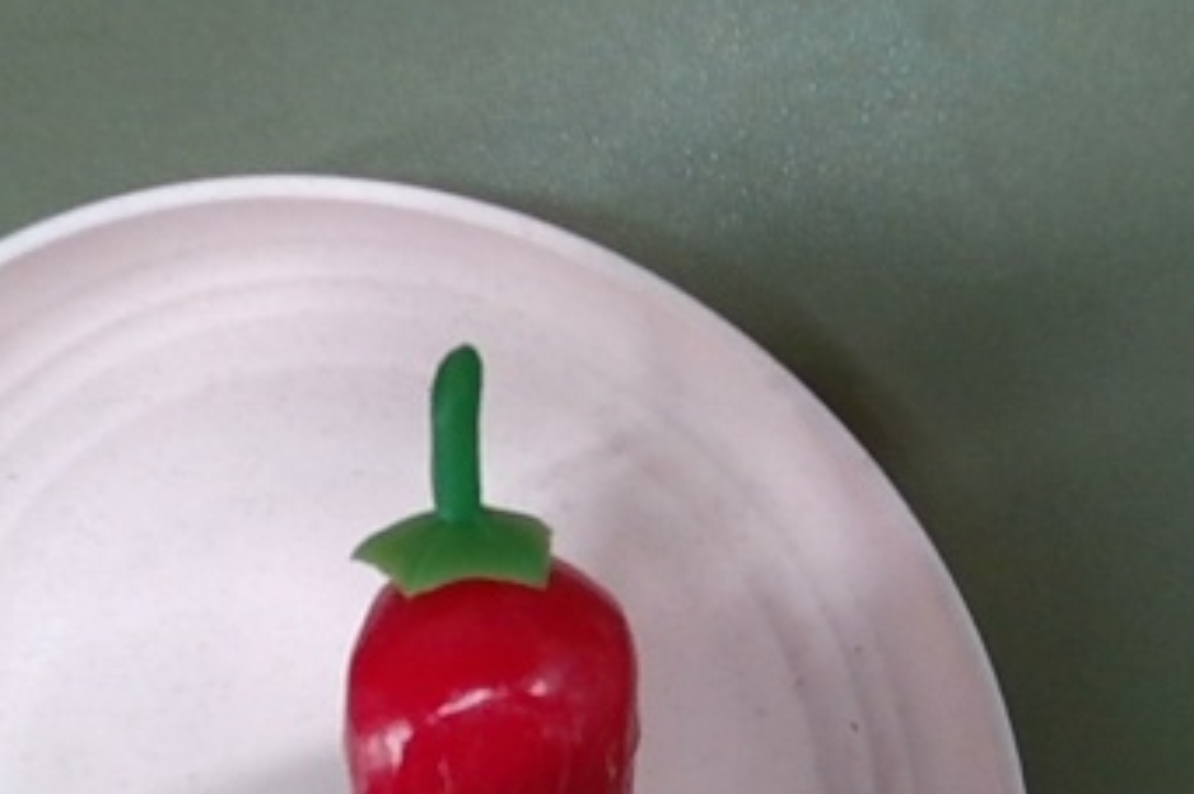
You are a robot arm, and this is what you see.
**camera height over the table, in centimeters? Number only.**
19.9

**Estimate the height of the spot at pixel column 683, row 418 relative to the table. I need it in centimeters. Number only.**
1.5

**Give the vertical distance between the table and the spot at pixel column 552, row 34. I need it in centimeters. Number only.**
0.0

